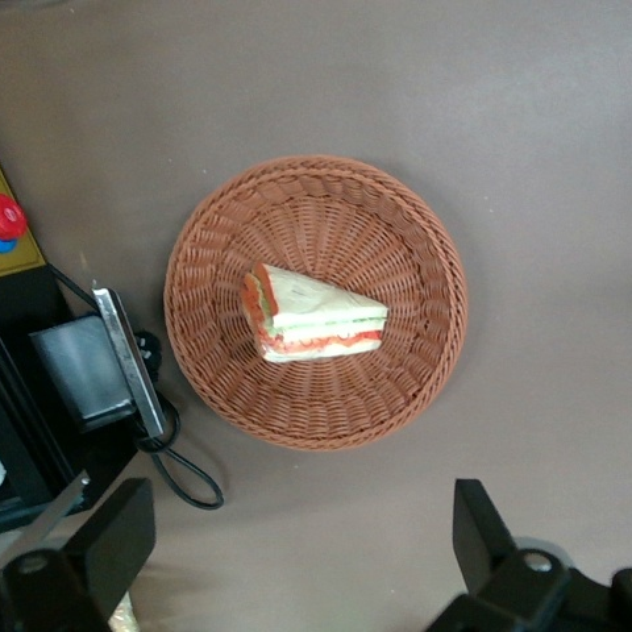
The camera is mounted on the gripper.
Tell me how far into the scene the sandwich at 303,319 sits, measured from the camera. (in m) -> 0.435 meters
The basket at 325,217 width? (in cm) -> 29.2 centimeters
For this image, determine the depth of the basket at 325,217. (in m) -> 0.510 meters
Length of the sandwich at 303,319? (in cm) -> 14.1 centimeters
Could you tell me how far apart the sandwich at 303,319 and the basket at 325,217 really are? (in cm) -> 12.8 centimeters
